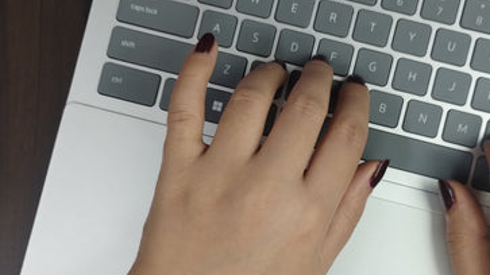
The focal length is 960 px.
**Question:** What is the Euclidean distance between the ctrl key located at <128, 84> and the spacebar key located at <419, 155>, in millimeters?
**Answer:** Close to 142 mm.

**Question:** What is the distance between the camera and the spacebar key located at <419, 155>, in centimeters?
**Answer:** 45.4 cm or so.

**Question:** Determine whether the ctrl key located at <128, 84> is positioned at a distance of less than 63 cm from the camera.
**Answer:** Yes.

